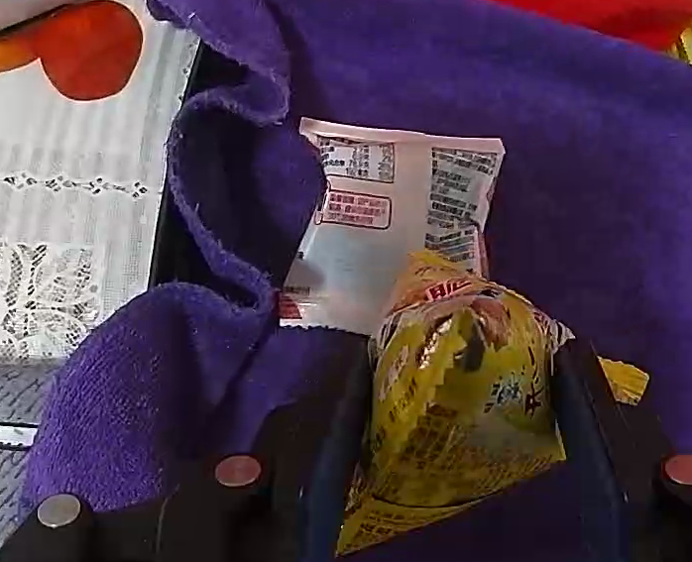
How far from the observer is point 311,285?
17.9 centimetres

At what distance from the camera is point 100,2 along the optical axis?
0.707ft

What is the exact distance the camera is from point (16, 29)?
20.0 centimetres

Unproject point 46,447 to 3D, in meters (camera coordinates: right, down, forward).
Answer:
(-0.071, 0.040, 0.127)

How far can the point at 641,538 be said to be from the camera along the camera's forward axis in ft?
0.215

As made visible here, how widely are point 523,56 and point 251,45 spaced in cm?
11.4

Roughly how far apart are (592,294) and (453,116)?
3.39 inches

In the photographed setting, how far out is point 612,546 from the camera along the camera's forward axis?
0.069m

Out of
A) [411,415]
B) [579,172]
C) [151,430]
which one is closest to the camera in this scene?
[411,415]

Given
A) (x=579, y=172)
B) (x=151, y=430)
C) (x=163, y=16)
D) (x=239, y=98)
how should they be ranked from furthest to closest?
(x=579, y=172)
(x=163, y=16)
(x=239, y=98)
(x=151, y=430)

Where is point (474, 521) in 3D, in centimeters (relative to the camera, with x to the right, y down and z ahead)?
(3.4, 7.1, 16.5)

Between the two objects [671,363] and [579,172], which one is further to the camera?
[579,172]

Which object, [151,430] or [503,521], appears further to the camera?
[503,521]

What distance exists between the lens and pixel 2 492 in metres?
0.138

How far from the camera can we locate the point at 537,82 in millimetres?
234

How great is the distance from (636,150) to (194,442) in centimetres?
21.7

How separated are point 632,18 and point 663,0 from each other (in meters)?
0.016

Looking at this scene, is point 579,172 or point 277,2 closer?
point 277,2

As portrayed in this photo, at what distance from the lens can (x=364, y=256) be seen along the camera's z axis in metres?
0.177

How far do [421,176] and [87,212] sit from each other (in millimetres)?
107

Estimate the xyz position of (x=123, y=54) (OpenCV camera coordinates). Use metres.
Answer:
(-0.088, -0.082, 0.211)

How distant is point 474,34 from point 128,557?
0.212 metres

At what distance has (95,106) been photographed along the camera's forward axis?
199 millimetres
